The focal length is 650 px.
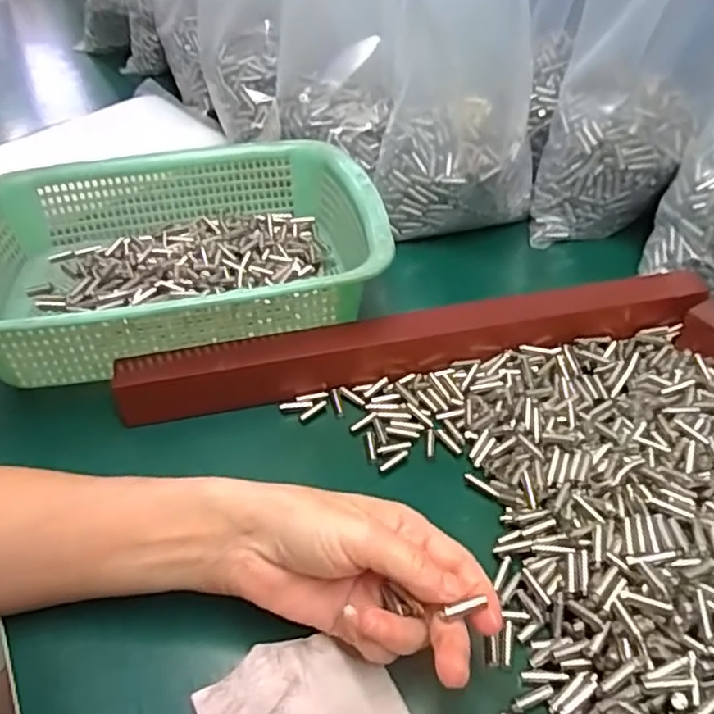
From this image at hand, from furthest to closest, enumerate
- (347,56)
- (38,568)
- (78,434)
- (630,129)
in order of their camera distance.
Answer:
(347,56) > (630,129) > (78,434) > (38,568)

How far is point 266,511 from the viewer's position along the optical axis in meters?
0.29

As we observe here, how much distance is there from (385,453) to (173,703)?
172 mm

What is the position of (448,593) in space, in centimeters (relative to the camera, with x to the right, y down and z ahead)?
(3.9, 10.0, 28.0)

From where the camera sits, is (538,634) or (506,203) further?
(506,203)

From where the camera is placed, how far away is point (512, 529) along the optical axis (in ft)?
1.17

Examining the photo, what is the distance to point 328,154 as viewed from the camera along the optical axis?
1.760ft

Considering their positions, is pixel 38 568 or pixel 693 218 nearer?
pixel 38 568

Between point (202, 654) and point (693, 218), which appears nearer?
point (202, 654)

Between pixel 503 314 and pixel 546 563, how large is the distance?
0.544 feet

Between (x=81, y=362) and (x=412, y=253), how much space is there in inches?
11.55

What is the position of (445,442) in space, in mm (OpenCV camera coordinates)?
(54, 52, 402)

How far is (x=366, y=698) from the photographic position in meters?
0.30

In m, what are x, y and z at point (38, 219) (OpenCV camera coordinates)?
(-0.258, -0.112, 0.518)

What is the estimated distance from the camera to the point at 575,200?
1.769ft

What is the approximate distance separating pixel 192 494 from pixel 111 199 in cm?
32.6

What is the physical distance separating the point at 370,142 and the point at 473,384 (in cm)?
26.7

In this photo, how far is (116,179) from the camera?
1.730 feet

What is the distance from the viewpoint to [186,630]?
1.052 ft

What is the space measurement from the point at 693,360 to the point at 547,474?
141mm

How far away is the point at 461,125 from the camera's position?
541 mm

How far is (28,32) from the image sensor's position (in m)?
1.30

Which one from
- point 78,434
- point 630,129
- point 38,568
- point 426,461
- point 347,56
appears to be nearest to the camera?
point 38,568
